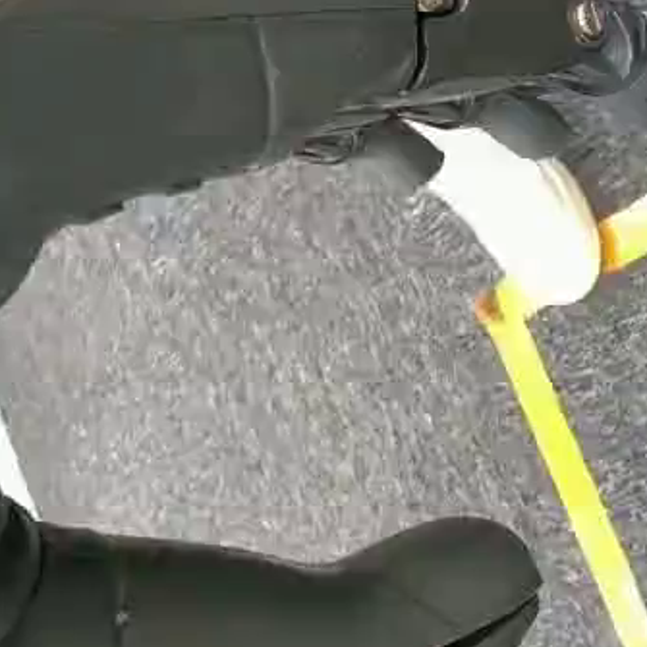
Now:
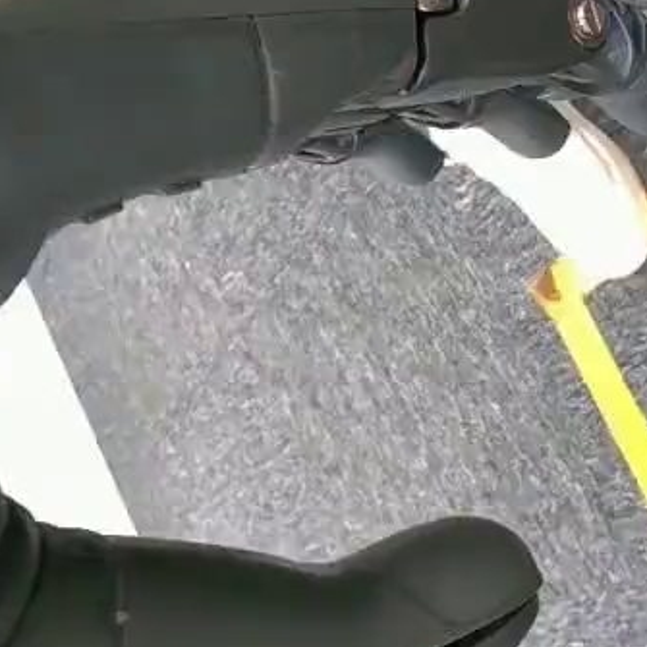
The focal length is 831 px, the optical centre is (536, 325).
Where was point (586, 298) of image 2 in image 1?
[528, 320]
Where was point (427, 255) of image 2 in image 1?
[371, 262]
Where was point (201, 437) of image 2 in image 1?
[117, 422]
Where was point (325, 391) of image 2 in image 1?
[253, 386]
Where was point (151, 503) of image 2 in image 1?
[57, 485]
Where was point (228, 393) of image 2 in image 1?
[150, 379]
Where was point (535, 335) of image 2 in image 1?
[474, 351]
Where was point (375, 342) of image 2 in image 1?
[310, 343]
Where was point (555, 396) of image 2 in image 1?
[489, 414]
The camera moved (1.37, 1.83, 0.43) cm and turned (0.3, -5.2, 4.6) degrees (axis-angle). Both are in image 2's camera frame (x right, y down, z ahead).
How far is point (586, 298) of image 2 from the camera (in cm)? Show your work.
Match in image 1: (528, 320)
Lens distortion: small
Corrected for the turn = (528, 320) rotated by (-0.3, 5.2, -4.6) degrees = (603, 322)
Parallax in y = 322 - 298 = 24 px
Pixels from centre = 322 - 325 = -3 px
Depth = (focal length × move down - pixels from centre × move ahead) / parallax = (831 × 1.83 - (-3) × 0.43) / 24 = (1520.73 - (-1.29)) / 24 = 1522.02 / 24 = 63.4 cm
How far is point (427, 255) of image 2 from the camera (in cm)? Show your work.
Match in image 1: (371, 262)
Lens distortion: small
Corrected for the turn = (371, 262) rotated by (-0.3, 5.2, -4.6) degrees = (444, 277)
Parallax in y = 277 - 255 = 22 px
Pixels from centre = 277 - 325 = -48 px
Depth = (focal length × move down - pixels from centre × move ahead) / parallax = (831 × 1.83 - (-48) × 0.43) / 22 = (1520.73 - (-20.64)) / 22 = 1541.37 / 22 = 70.1 cm
